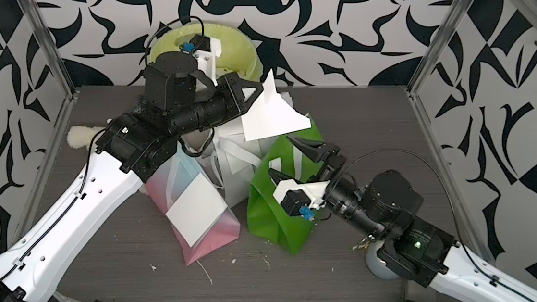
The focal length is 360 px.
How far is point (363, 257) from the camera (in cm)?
86.6
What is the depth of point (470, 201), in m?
1.017
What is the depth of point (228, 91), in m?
0.557
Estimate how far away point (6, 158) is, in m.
0.942
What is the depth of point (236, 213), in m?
0.831
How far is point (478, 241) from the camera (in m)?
0.954
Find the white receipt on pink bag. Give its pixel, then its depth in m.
(196, 210), 0.783 m
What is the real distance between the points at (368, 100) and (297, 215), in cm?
87.8
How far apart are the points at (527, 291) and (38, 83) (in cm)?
120.2
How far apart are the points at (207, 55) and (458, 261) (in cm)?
46.9
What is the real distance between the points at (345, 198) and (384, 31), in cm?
75.2
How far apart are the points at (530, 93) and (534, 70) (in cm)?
5.1
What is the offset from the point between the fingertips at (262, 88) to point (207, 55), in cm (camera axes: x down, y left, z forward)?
-4.9, 9.4, -5.0
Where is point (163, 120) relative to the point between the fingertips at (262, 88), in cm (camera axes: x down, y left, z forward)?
5.9, 14.9, -15.4
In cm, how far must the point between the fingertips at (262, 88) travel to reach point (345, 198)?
22.9
